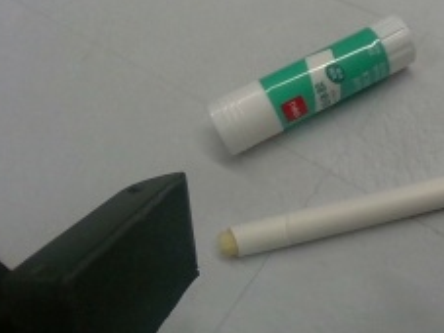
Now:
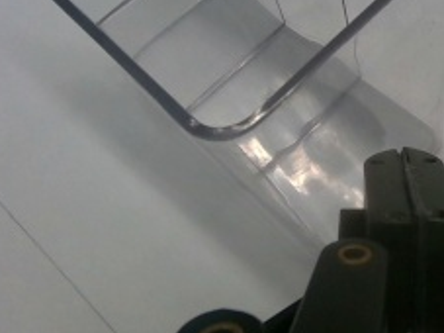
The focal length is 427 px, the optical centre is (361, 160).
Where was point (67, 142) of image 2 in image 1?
out of view
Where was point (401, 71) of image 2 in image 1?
out of view
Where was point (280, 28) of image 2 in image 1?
out of view
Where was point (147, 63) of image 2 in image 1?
out of view
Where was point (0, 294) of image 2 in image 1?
out of view
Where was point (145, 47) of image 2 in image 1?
out of view
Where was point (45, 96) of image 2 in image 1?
out of view
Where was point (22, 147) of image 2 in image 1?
out of view
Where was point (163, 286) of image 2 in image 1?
out of view
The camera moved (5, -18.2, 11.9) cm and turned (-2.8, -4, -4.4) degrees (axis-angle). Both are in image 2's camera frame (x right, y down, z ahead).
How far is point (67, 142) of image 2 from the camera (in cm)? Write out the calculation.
In image 1: out of view, so can't triangulate
Depth by eye ≈ 16.8 cm
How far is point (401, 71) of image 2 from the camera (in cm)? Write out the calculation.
In image 1: out of view, so can't triangulate
Depth by eye ≈ 16.3 cm
